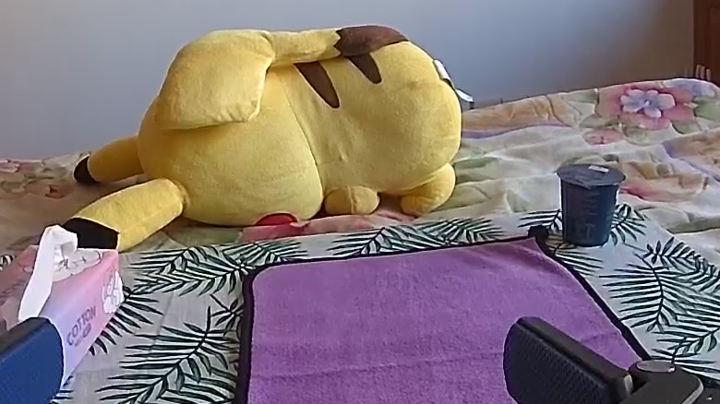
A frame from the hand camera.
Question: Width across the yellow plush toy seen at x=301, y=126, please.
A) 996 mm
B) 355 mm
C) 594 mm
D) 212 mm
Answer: D)

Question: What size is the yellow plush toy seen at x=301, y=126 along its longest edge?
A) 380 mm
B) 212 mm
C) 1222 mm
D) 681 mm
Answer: A)

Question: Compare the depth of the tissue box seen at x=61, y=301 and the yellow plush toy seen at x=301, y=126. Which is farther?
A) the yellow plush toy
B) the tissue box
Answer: A)

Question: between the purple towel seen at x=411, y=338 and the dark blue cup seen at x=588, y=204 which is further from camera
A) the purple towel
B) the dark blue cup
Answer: B)

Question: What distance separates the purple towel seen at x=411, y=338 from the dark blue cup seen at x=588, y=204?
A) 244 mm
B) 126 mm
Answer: A)

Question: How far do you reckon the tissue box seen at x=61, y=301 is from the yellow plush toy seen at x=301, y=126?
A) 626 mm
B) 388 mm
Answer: B)

